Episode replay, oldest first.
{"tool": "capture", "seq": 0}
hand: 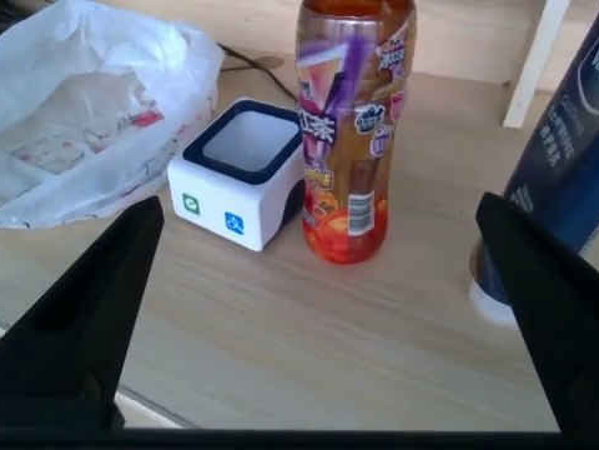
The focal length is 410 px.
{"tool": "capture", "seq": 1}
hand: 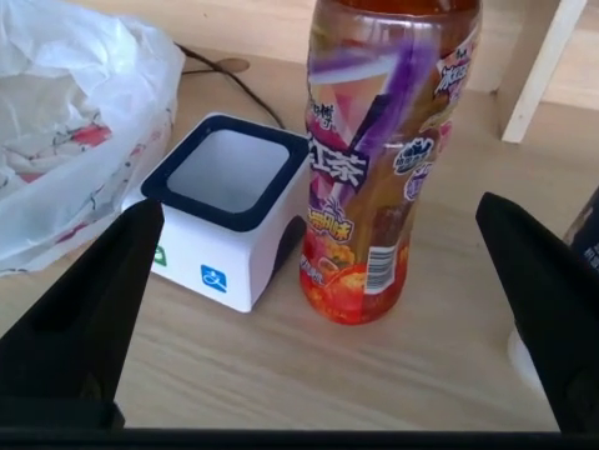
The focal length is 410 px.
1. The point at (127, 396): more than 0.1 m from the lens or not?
Yes.
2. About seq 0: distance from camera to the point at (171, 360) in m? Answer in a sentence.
The z-distance from the camera to the point at (171, 360) is 0.269 m.
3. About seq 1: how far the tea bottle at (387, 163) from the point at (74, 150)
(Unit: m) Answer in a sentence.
A straight line from the tea bottle at (387, 163) to the point at (74, 150) would be 0.337 m long.
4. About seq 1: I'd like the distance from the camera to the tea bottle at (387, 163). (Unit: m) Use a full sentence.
The distance from the camera to the tea bottle at (387, 163) comes out to 0.165 m.
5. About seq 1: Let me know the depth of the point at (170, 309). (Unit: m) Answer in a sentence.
Looking through the camera, the point at (170, 309) is about 0.260 m away.
